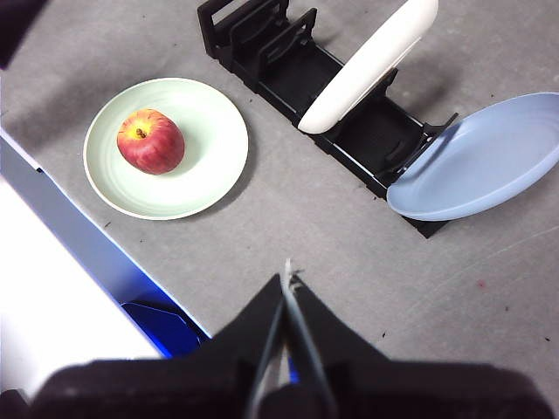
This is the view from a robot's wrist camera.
Operator: how wide is the apple located at (150, 142), more than 4.1 cm? (Y/N)
Robot: Y
Operator: I'm trying to tell which is farther from the camera, the blue plate located at (480, 161) or the white plate located at (367, 65). Tell me briefly.
Robot: The more distant is the blue plate.
Operator: How far is the green plate located at (205, 140) from me, looking through this camera? Tell me briefly.
Robot: It's roughly 51.9 cm from the lens.
